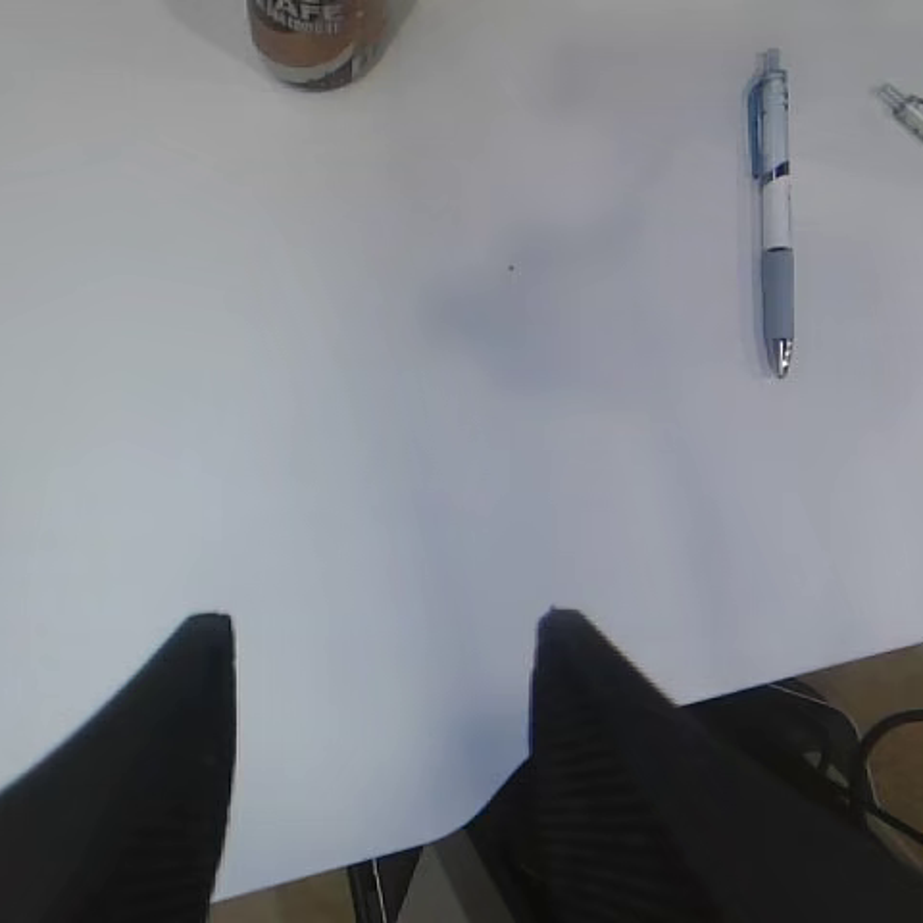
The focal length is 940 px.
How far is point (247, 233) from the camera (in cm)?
40.0
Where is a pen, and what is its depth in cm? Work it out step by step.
Pixel: (772, 97)
Opposite edges: (766, 52), (777, 375)
Span in pixels = sqrt((777 - 766)**2 + (375 - 52)**2) = 323 px
True span ~ 14.9 cm
Depth = focal length * true span / span in pixels = 940 * 14.9 / 323 = 43.4 cm
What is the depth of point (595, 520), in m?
0.39
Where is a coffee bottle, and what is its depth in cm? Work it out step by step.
Pixel: (318, 43)
Opposite edges: (256, 45), (379, 45)
Span in pixels = 379 - 256 = 123 px
True span ~ 5.1 cm
Depth = focal length * true span / span in pixels = 940 * 5.1 / 123 = 39.0 cm
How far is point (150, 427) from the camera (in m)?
0.38
